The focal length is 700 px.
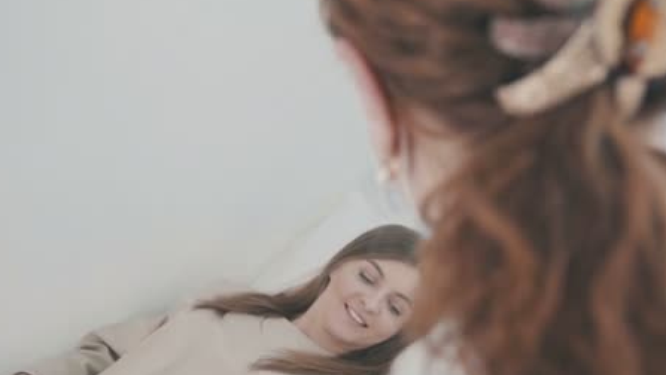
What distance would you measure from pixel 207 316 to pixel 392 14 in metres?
0.80

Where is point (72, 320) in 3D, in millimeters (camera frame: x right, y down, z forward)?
(-458, 235, 1239)

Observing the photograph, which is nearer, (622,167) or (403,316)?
(622,167)

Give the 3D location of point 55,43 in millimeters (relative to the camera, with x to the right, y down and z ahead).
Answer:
(-406, -210, 1045)

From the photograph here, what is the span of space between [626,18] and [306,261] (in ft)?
3.41

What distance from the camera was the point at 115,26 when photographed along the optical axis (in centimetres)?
110

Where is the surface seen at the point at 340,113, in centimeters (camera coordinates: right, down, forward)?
(2, -16, 153)

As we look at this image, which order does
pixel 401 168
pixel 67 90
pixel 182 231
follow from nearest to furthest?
pixel 401 168, pixel 67 90, pixel 182 231

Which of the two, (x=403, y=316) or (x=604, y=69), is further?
(x=403, y=316)

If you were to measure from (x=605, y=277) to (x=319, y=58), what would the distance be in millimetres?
1073

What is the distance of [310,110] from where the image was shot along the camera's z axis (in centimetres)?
147

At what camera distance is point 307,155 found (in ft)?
4.96

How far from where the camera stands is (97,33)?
108 cm

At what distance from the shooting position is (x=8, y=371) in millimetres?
1181

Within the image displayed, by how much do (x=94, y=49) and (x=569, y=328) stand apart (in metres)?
0.88

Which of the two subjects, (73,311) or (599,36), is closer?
(599,36)

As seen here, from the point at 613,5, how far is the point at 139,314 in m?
1.12

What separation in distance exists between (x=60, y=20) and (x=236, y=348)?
56 centimetres

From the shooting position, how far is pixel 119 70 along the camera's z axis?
1.13 meters

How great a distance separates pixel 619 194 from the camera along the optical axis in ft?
1.38

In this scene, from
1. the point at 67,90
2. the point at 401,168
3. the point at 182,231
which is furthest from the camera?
the point at 182,231

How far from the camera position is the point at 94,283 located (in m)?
1.25

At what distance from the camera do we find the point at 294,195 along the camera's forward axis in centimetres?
153
